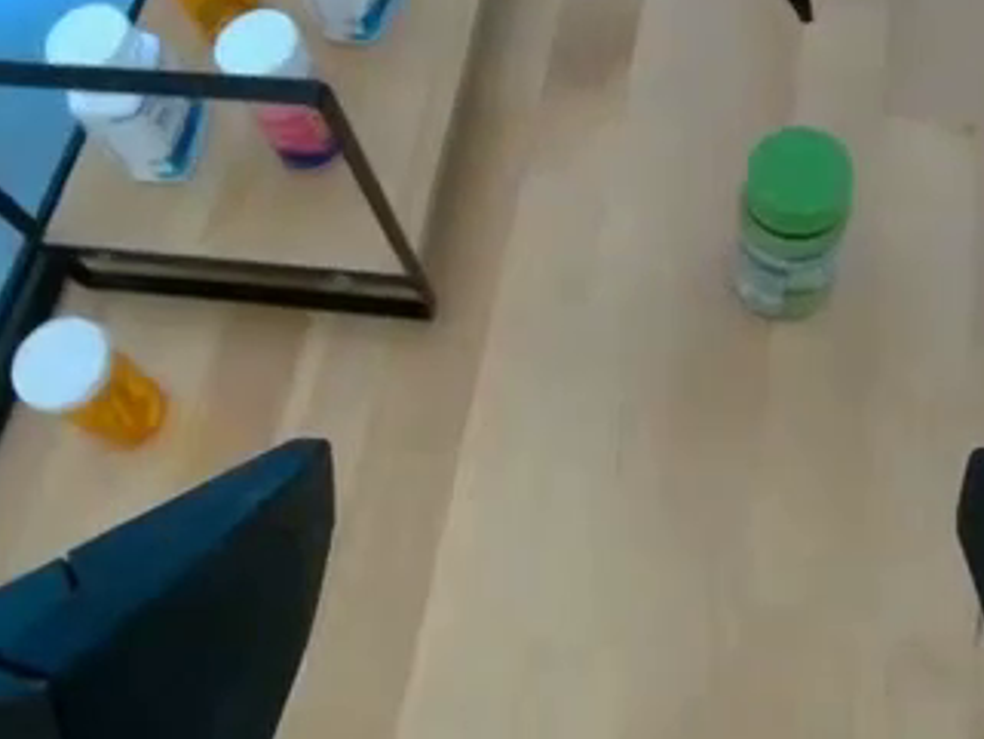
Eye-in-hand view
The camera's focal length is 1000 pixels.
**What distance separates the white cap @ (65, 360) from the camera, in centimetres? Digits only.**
44.7

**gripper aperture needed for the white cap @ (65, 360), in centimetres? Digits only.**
4.5

